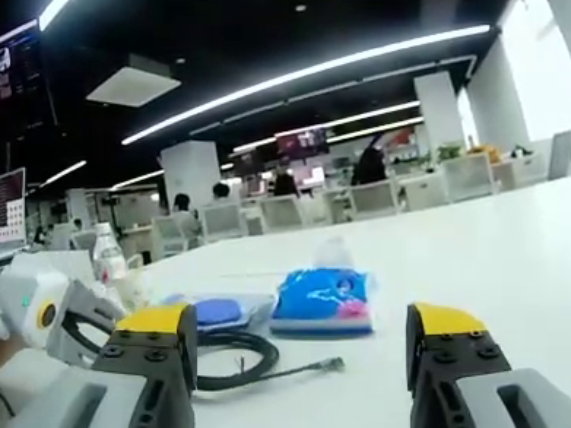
How far is the spot at pixel [469, 164] from where the picture was taken in cm? Return JSON.
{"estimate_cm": 256}
When you look at this picture and think about how far things are from the camera, which would you say is nearer, the spot at pixel [541, 18] or the spot at pixel [543, 127]? Return JSON.
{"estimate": "spot at pixel [541, 18]"}
Guess how far the spot at pixel [545, 126] is from the lens. In cm, please. Return JSON.
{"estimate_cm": 246}
Estimate how far from the lens the spot at pixel [392, 24] is. In cm, please. Return JSON.
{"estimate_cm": 325}
Which of the spot at pixel [133, 346] or the spot at pixel [197, 95] is the shorter distance from the camera? Return JSON.
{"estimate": "spot at pixel [133, 346]"}
dist the spot at pixel [543, 127] to the spot at pixel [133, 346] in cm? Return JSON.
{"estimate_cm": 392}
